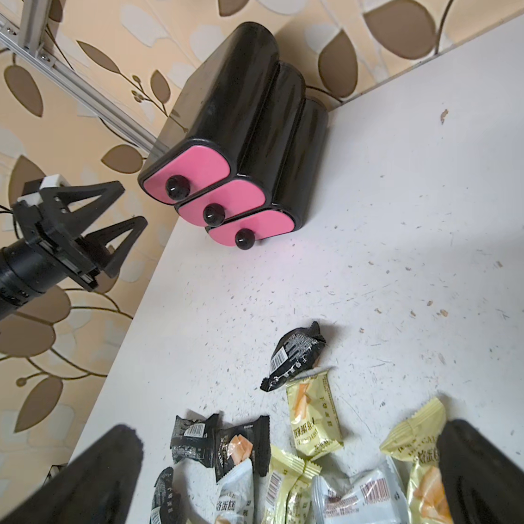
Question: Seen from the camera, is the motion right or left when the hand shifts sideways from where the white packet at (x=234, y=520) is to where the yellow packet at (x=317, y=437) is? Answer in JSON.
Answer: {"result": "right"}

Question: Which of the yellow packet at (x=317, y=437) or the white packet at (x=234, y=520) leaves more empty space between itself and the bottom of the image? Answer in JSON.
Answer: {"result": "the yellow packet"}

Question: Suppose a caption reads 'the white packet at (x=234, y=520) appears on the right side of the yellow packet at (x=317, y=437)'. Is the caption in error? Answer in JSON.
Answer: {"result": "yes"}

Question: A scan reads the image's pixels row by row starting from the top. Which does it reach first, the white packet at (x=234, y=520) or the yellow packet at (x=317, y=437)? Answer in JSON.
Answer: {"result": "the yellow packet"}

